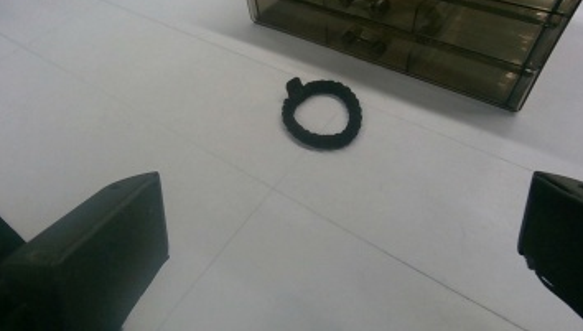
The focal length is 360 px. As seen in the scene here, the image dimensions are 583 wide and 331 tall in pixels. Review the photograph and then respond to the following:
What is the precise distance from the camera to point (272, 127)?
253mm

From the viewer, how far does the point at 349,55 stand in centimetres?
28.8

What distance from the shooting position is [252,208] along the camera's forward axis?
0.714 ft

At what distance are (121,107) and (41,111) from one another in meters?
0.066

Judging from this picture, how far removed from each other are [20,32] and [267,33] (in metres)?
0.251

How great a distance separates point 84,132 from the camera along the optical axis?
27.2cm

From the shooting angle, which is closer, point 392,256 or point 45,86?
point 392,256

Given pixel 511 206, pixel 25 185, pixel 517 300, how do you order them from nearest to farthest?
pixel 517 300 < pixel 511 206 < pixel 25 185

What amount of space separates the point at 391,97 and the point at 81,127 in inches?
9.12

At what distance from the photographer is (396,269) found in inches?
7.32

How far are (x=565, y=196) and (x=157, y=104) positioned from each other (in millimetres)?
269

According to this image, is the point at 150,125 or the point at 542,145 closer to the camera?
the point at 542,145

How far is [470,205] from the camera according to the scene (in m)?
0.201

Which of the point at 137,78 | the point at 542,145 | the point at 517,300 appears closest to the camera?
the point at 517,300

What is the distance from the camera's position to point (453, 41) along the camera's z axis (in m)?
0.225

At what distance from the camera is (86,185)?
0.795ft

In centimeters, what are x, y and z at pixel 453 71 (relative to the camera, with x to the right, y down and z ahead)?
(11.2, -6.5, 24.1)

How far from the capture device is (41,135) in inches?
10.83

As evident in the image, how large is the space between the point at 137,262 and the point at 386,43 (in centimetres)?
23.5

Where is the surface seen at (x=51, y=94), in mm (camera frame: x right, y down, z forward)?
(-197, -58, 302)

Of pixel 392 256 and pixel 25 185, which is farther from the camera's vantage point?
pixel 25 185

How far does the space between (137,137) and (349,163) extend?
15.3 centimetres

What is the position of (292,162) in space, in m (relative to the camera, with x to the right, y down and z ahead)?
(0.001, -0.002, 0.234)
